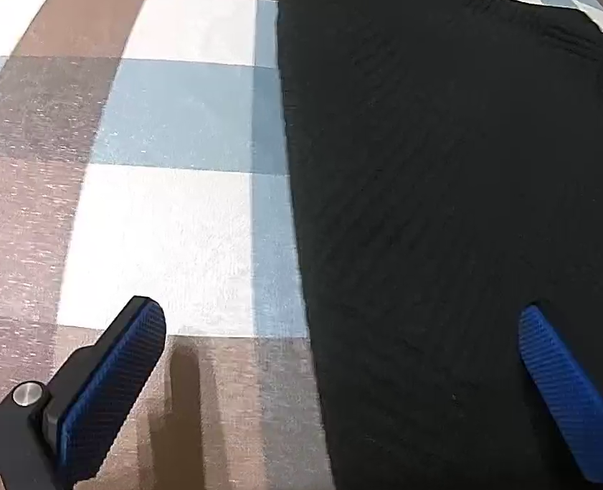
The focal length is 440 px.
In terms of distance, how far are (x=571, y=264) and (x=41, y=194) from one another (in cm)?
21.3

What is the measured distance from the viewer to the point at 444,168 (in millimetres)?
168

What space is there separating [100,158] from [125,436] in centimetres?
10.5

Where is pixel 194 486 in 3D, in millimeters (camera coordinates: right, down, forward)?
(-32, 72, 114)

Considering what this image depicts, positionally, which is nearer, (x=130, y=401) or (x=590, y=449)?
(x=590, y=449)

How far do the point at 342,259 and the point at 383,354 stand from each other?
1.30 inches

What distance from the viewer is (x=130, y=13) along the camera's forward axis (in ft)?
0.677

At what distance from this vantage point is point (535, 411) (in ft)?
0.405

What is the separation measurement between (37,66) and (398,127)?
0.580 ft

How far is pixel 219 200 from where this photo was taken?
0.163 m

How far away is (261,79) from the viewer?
0.197 m

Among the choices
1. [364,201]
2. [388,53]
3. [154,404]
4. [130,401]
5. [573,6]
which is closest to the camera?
[130,401]

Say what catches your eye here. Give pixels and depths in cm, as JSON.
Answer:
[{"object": "black garment", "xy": [467, 156], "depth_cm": 17.4}, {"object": "tabletop", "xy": [67, 127], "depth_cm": 16.5}]

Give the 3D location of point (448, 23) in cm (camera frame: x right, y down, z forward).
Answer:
(8.5, -12.7, 22.2)

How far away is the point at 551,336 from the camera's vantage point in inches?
3.71

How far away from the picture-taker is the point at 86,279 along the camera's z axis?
138 millimetres

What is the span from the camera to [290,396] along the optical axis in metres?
0.133

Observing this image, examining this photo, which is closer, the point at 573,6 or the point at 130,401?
the point at 130,401
